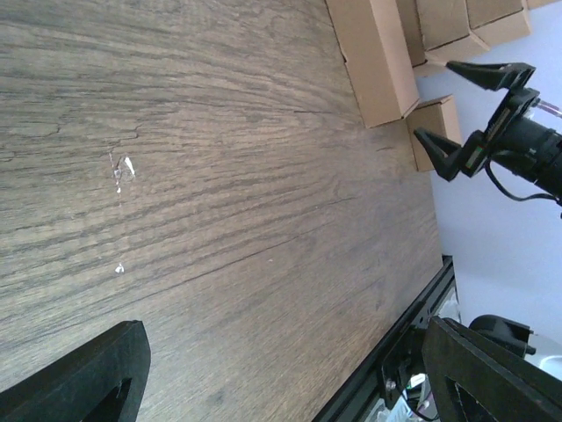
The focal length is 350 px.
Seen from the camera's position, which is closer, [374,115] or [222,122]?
[222,122]

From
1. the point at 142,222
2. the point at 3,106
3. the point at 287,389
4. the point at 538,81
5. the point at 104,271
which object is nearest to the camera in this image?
the point at 3,106

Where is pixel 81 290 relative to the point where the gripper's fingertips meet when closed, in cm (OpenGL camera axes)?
(-11.2, -0.7, -9.2)

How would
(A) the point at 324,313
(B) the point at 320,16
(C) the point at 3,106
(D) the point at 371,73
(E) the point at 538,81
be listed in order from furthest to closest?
(E) the point at 538,81, (D) the point at 371,73, (B) the point at 320,16, (A) the point at 324,313, (C) the point at 3,106

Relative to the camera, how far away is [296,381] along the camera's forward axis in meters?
0.32

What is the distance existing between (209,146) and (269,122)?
3.08 inches

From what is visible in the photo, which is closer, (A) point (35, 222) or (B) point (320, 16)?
(A) point (35, 222)

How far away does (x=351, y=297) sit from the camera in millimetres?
410

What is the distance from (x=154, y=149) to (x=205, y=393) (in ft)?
0.57

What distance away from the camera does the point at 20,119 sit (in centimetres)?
17.2

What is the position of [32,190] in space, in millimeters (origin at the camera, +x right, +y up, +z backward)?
(-128, 12, -173)

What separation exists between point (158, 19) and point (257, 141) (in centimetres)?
11.7

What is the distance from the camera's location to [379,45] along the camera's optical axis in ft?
1.38

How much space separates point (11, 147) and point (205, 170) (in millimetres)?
118

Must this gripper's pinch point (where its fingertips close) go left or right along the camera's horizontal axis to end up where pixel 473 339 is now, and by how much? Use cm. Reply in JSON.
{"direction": "right", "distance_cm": 4.2}

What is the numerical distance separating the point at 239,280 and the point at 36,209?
0.482 ft

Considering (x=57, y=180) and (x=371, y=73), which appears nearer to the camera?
(x=57, y=180)

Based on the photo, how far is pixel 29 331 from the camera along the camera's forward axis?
0.549 ft

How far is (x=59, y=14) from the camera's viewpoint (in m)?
0.19

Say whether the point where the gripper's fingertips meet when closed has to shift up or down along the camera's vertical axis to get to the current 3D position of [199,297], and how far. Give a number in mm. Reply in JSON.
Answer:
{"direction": "down", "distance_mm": 25}

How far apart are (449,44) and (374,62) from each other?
0.487ft

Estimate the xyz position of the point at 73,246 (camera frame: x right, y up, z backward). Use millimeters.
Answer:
(-115, -18, -186)

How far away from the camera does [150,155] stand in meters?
0.23

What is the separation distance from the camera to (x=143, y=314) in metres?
0.21

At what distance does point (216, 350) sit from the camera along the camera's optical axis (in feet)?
0.83

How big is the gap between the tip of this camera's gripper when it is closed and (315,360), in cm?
27.6

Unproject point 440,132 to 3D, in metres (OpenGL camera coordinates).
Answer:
(0.263, 0.138, -0.577)
